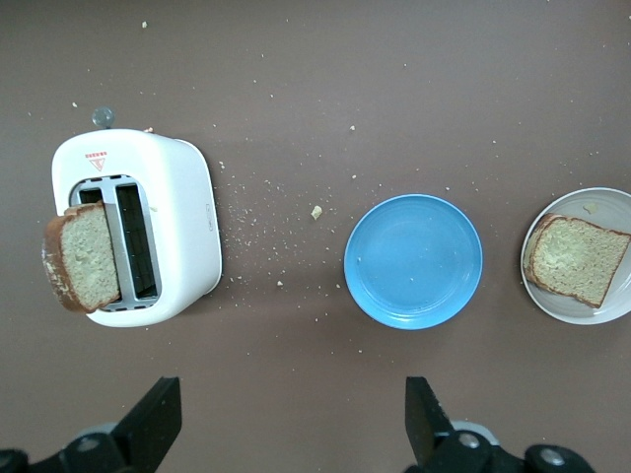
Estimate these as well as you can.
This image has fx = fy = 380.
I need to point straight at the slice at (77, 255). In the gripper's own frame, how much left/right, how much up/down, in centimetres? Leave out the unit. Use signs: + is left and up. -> (22.4, 3.0)
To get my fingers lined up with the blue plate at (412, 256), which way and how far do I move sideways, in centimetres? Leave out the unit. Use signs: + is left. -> -14.7
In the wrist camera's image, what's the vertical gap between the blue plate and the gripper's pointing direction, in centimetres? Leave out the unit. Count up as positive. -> 0.4
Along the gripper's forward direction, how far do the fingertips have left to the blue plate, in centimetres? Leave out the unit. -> 40.0
